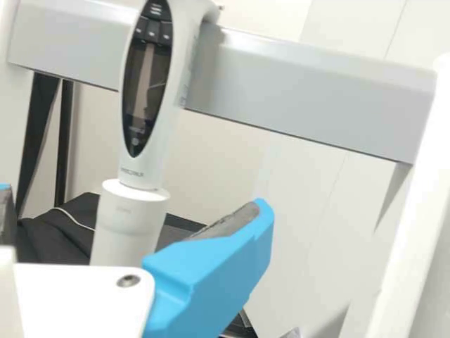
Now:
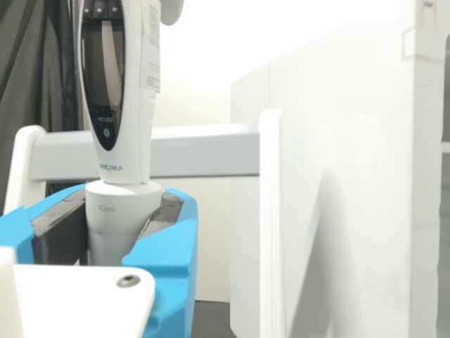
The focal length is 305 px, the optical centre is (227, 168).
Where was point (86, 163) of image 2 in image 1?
[108, 60]
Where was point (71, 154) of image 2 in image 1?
[84, 37]
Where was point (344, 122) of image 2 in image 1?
out of view
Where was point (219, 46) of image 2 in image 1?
out of view
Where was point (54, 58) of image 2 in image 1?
out of view
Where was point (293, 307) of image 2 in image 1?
[337, 310]
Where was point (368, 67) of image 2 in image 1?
out of view
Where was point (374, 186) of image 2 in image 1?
out of view
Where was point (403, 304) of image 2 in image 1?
out of view
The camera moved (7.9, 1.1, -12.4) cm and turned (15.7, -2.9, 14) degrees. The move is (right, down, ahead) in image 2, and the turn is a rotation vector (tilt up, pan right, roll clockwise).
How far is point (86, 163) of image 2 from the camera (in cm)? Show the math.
In image 1: (108, 60)
Lens distortion: small
With the camera's turn undone = (108, 60) rotated by (-15.7, 2.9, -14) degrees = (119, 176)
Parallax in x = 119 - 86 = 33 px
Pixels from centre = 119 - 227 = -108 px
Depth = (focal length · move right - pixels from centre · move ahead) / parallax = (305 · 7.9 - (-108) · (-12.4)) / 33 = (2409.5 - 1339.2) / 33 = 1070.3 / 33 = 32.4 cm
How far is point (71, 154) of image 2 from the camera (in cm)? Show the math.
In image 1: (84, 37)
Lens distortion: small
With the camera's turn undone = (84, 37) rotated by (-15.7, 2.9, -14) degrees = (95, 161)
Parallax in x = 95 - 71 = 24 px
Pixels from centre = 95 - 227 = -132 px
Depth = (focal length · move right - pixels from centre · move ahead) / parallax = (305 · 7.9 - (-132) · (-12.4)) / 24 = (2409.5 - 1636.8) / 24 = 772.7 / 24 = 32.2 cm
